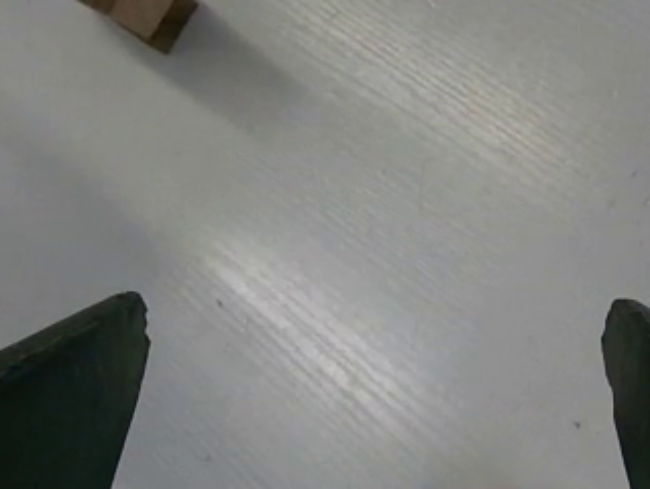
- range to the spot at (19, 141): 16.9 in
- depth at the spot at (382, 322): 13.1 in
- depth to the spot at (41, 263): 16.3 in
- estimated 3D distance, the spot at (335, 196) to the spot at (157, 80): 4.5 in
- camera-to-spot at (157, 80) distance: 15.5 in
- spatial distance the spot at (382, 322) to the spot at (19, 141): 8.8 in
